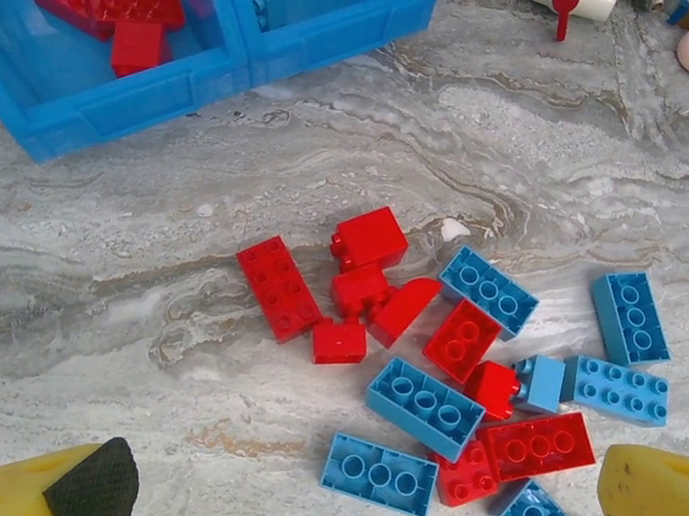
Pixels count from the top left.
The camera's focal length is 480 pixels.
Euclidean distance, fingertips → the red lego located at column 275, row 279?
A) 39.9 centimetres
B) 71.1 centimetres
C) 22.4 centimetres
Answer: C) 22.4 centimetres
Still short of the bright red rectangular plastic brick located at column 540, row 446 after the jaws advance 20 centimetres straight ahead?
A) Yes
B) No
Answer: B) No
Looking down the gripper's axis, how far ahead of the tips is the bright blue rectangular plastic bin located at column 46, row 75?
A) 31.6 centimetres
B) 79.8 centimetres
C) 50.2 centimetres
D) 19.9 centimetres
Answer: A) 31.6 centimetres
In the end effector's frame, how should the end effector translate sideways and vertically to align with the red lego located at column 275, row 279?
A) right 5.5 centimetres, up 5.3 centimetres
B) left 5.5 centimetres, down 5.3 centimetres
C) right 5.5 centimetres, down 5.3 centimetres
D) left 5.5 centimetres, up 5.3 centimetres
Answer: B) left 5.5 centimetres, down 5.3 centimetres
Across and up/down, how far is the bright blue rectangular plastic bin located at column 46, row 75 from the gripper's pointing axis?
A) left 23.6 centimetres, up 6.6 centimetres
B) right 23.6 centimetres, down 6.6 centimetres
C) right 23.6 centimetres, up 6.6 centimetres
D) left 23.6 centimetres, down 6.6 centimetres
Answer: A) left 23.6 centimetres, up 6.6 centimetres
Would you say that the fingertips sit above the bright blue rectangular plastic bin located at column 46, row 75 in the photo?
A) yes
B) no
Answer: B) no
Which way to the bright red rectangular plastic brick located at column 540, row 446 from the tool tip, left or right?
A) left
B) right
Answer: B) right
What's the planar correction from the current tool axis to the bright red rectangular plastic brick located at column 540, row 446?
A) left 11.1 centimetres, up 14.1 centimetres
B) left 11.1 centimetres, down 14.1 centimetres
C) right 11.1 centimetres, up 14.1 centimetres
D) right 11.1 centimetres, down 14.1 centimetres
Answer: D) right 11.1 centimetres, down 14.1 centimetres
